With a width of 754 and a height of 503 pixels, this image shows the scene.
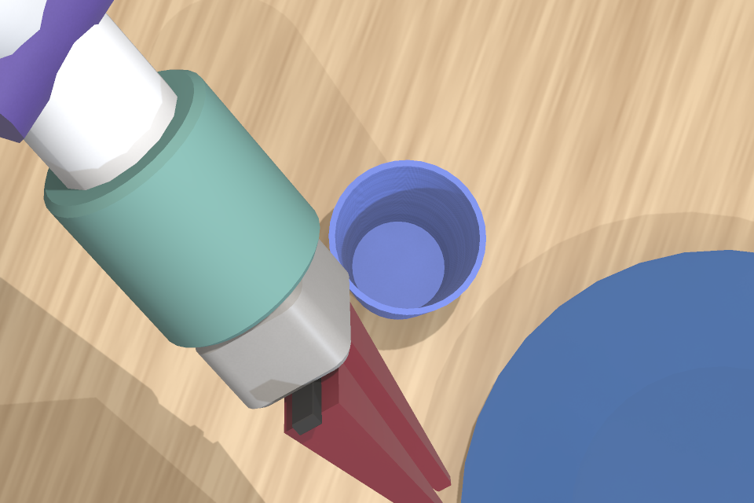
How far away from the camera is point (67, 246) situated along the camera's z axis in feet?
4.629

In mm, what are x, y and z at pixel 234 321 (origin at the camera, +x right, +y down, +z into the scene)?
(-52, 25, 1023)

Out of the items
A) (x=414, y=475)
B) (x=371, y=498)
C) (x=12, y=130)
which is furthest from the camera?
(x=371, y=498)

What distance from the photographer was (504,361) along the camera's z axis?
141.1 centimetres

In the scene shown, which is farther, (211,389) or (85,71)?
(211,389)

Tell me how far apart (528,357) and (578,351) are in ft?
0.086

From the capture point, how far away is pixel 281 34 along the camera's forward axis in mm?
1436

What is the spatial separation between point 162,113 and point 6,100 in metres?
0.067

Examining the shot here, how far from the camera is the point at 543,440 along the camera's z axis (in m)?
1.393

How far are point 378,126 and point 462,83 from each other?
4.8cm

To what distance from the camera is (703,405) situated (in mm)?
1407

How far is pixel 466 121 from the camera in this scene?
1433mm

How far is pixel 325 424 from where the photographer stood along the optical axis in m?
1.052

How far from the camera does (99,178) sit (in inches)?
39.31

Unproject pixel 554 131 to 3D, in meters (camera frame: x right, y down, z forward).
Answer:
(0.091, -0.061, 1.434)

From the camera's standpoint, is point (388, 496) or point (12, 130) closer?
point (12, 130)

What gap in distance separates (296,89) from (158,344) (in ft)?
0.489

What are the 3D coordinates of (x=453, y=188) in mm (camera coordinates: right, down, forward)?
(37, -30, 1346)

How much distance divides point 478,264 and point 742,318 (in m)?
0.157

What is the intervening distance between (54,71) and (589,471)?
1.673 ft

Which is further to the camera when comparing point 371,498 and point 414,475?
point 371,498

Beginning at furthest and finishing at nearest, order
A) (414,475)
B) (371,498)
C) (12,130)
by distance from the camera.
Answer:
(371,498) → (414,475) → (12,130)

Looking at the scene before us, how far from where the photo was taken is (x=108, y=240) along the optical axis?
3.296 feet
